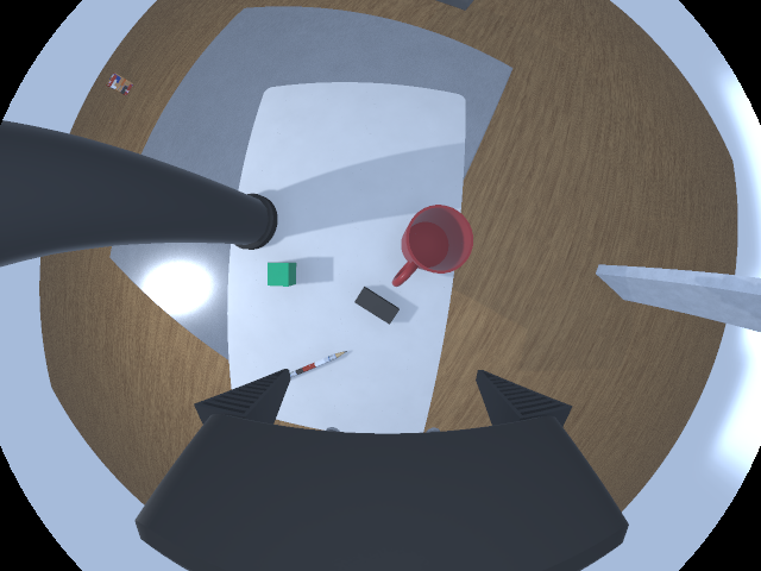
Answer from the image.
To aim the arm at the block at 281,274, jog it one hundred forty-six millimetres to the left and fourteen millimetres up.
To aim the arm at the mug, jog it seventy-six millimetres to the right and fifty-five millimetres up.
To aim the arm at the spot at 394,130, jog it sixteen millimetres to the right and two hundred thirty-four millimetres up.
To aim the arm at the spot at 203,202, jog it one hundred seventy-three millimetres to the left and one hundred twelve millimetres up.
To aim the arm at the spot at 384,395, jog it two millimetres to the right and one hundred eighty-nine millimetres down.
